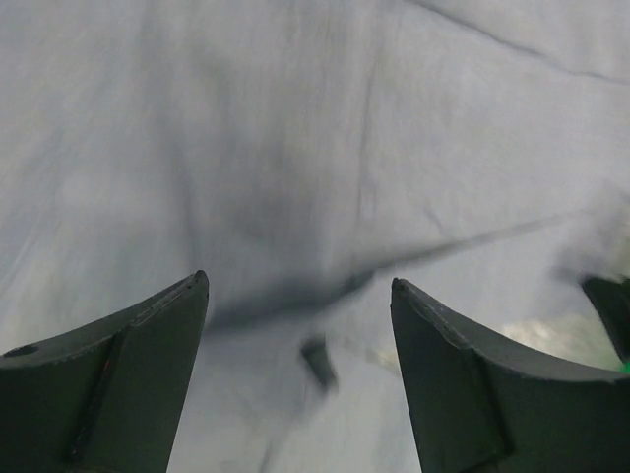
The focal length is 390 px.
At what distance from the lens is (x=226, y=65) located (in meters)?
0.223

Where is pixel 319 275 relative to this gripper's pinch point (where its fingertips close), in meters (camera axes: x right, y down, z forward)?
(0.010, 0.010, 0.140)

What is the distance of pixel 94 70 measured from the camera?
0.201 metres

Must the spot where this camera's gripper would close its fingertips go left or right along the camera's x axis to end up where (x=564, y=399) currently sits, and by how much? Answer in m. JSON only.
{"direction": "right", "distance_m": 0.037}

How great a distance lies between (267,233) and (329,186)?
54 millimetres

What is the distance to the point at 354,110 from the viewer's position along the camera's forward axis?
0.853ft

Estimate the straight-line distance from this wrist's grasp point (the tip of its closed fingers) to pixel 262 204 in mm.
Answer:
118

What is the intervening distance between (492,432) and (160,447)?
3.45 inches

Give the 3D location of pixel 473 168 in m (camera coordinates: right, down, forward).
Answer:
(0.130, -0.058, 0.311)

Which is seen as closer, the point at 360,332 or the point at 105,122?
the point at 105,122

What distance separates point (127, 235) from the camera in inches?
9.13

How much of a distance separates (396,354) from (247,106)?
242 mm

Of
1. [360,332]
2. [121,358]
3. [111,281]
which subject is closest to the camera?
[121,358]

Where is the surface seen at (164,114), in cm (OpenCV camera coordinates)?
(-8.5, -7.1, 21.9)

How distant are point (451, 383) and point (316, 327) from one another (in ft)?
0.732

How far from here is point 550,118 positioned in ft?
1.066

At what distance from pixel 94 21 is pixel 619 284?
1.354 feet

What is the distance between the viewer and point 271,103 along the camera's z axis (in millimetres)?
239

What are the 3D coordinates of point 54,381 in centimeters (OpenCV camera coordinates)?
(-4.3, 2.4, 6.3)

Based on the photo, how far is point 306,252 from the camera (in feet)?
0.917

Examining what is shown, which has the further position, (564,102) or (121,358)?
(564,102)

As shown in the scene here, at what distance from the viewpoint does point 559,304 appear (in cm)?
41.0

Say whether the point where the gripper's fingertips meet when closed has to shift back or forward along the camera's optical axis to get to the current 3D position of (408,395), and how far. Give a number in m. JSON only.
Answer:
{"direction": "back", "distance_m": 0.026}

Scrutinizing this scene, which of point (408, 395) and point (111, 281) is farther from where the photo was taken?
point (111, 281)

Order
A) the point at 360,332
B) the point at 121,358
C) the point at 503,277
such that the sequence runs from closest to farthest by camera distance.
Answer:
the point at 121,358, the point at 360,332, the point at 503,277

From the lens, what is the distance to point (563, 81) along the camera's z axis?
31.8 centimetres

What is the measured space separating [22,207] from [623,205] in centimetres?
51.9
